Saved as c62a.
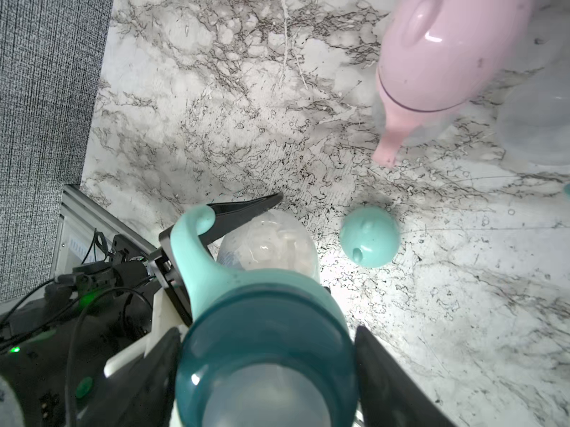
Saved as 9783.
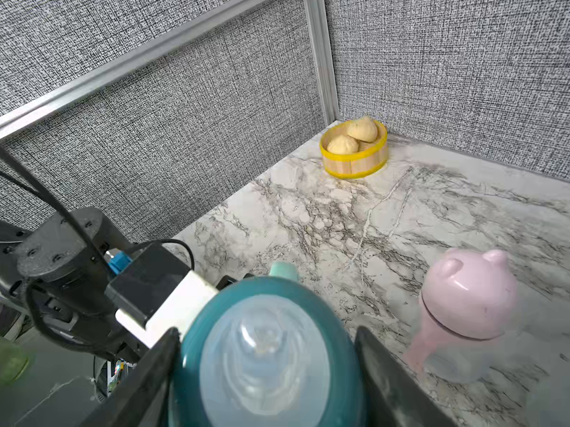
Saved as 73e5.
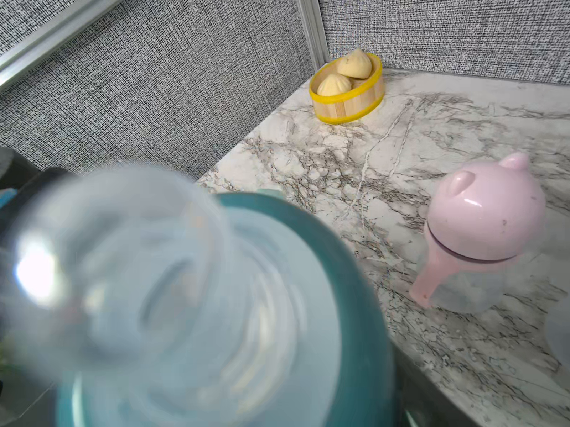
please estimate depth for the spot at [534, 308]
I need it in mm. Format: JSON {"result_mm": 282}
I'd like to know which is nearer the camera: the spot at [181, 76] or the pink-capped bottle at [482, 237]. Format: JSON {"result": "pink-capped bottle at [482, 237]"}
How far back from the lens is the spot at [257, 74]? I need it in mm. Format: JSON {"result_mm": 714}
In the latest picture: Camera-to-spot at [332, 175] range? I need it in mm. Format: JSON {"result_mm": 495}
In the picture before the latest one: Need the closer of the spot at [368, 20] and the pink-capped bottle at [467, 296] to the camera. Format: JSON {"result": "pink-capped bottle at [467, 296]"}
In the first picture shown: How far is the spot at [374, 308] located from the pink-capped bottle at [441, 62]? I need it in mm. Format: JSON {"result_mm": 268}
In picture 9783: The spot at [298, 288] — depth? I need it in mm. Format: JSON {"result_mm": 87}
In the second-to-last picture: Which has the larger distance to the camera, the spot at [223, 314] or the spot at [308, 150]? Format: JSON {"result": "spot at [308, 150]"}
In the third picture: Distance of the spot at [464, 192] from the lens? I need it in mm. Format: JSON {"result_mm": 183}
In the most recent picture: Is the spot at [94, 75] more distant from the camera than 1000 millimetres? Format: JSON {"result": false}
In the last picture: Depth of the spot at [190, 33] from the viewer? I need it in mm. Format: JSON {"result_mm": 563}
